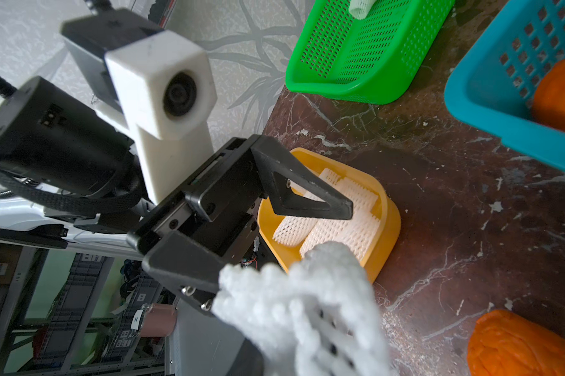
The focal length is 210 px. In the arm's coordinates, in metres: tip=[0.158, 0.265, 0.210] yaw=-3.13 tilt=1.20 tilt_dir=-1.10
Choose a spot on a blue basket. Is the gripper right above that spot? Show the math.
Blue basket: at (537, 30)
Spot straight below the gripper: (445, 317)
Offset right in the picture ≈ 0.138 m
Offset up in the picture ≈ 0.170 m
Picture right, in the arm's axes = (cos(yaw), sin(yaw)) = (cos(-3.13), sin(-3.13)) = (-1.000, -0.012)
Picture up, in the arm's axes = (-sin(yaw), cos(yaw)) = (0.012, -1.000)
Move = offset right · picture right + offset up · picture up = 0.138 · (-1.000, -0.012) + 0.170 · (0.012, -1.000) = (-0.136, -0.172) m
New position = tip + move = (0.158, 0.265) + (-0.136, -0.172) = (0.022, 0.093) m
Length of the move = √((-0.136)² + (-0.172)²) = 0.219 m
Lined up (within 0.02 m)? 0.219 ≥ 0.02, so no
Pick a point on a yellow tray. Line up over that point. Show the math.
Yellow tray: at (384, 210)
Spot straight below the gripper: (445, 317)
Offset right in the picture ≈ -0.008 m
Offset up in the picture ≈ 0.090 m
Picture right, in the arm's axes = (cos(yaw), sin(yaw)) = (cos(-3.13), sin(-3.13)) = (-1.000, -0.012)
Picture up, in the arm's axes = (-sin(yaw), cos(yaw)) = (0.012, -1.000)
Move = offset right · picture right + offset up · picture up = -0.008 · (-1.000, -0.012) + 0.090 · (0.012, -1.000) = (0.009, -0.090) m
New position = tip + move = (0.158, 0.265) + (0.009, -0.090) = (0.167, 0.175) m
Length of the move = √(0.009² + (-0.090)²) = 0.090 m
Lined up before moving (within 0.02 m)? 0.090 ≥ 0.02, so no
